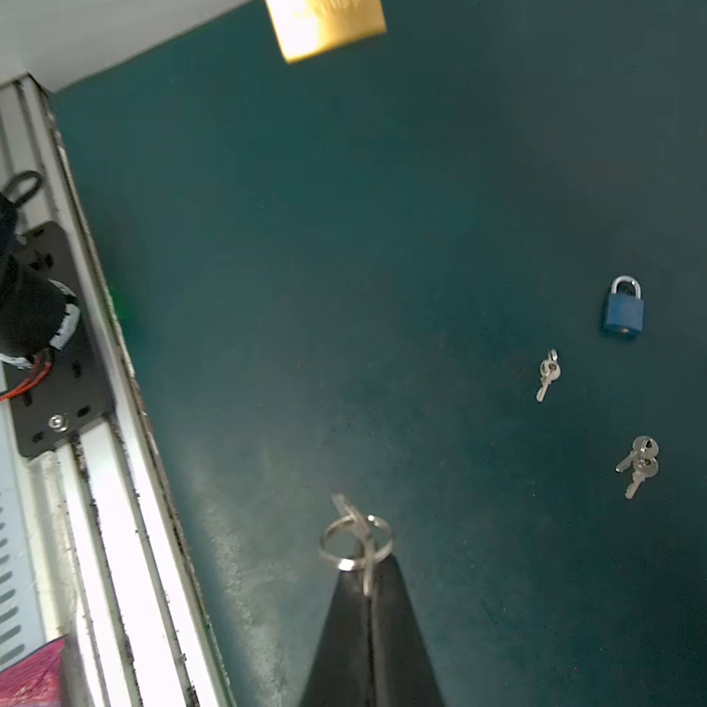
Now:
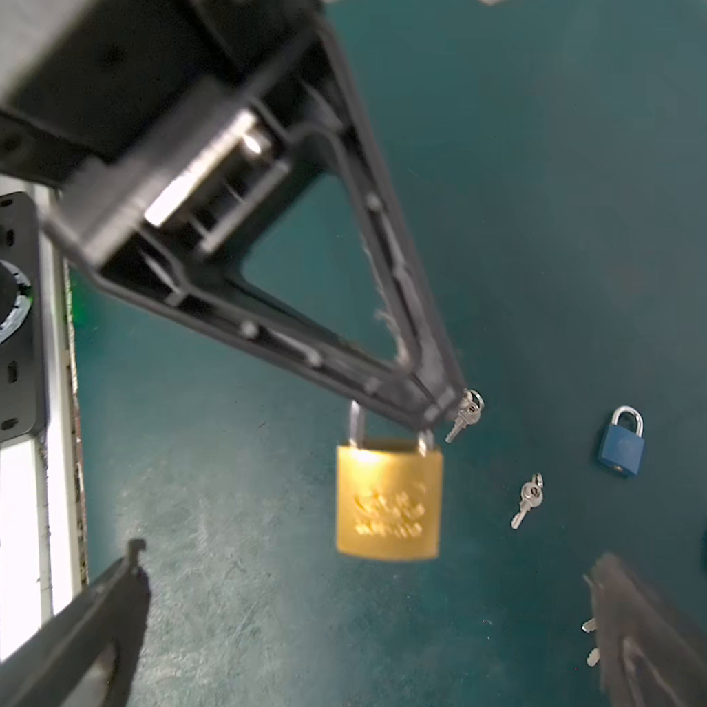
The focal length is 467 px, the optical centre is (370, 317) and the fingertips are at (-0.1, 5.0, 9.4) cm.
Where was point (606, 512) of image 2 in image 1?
[620, 371]
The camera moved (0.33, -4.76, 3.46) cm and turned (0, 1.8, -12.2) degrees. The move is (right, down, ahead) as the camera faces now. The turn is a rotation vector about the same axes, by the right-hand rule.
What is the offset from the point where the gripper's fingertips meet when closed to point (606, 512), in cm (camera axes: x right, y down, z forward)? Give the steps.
In image 1: (620, 371)
Lens distortion: small, but non-square pixels can throw off triangulation
Depth by eye ~ 30.0 cm
Right of the camera ~ 15.1 cm
Down from the camera ~ 11.8 cm
From the fingertips = (right, down, depth) - fingertips = (15.1, 11.8, 30.0) - (-0.1, 5.0, 9.4) = (15.2, 6.8, 20.6) cm
Between the fingers? no
